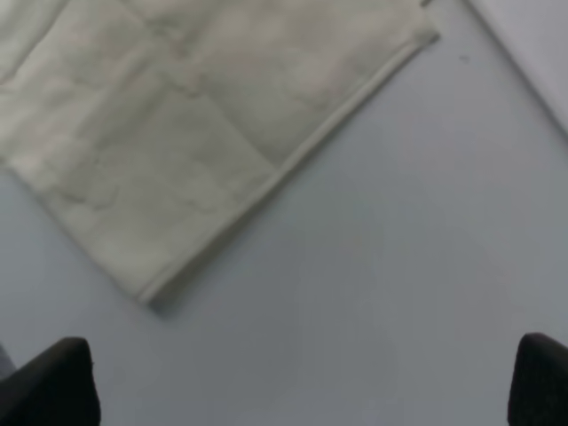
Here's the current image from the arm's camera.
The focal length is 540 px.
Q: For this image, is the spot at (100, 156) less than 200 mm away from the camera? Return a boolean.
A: false
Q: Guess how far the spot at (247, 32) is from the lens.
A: 278 mm
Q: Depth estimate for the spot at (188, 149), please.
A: 291 mm
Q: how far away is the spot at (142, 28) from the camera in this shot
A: 287 mm
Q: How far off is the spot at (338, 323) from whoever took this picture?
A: 292 mm
